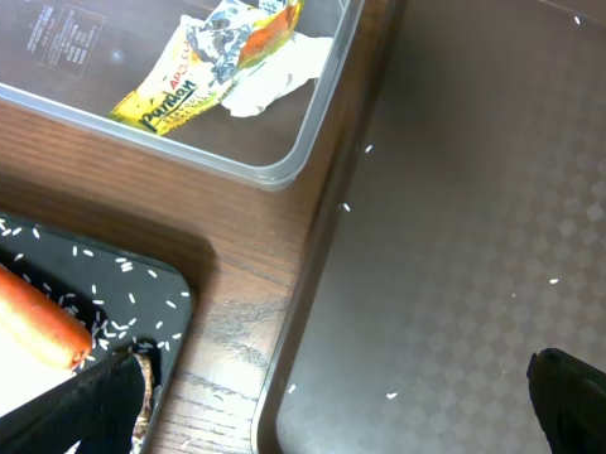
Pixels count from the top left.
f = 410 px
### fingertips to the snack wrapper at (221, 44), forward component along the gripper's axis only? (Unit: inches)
Approx. 8.2 inches.

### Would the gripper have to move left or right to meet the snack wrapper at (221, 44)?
Left.

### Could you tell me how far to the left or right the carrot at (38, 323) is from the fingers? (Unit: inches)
Left by 7.0 inches.

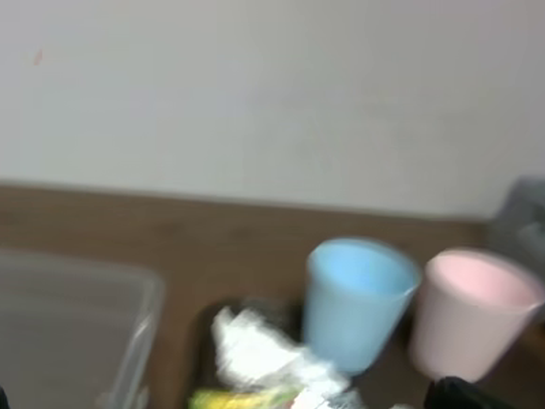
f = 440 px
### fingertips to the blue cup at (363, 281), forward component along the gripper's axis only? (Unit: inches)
Approx. 9.3 inches.

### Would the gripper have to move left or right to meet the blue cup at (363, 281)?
Right.

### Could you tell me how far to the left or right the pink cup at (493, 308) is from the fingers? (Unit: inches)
Right by 7.2 inches.

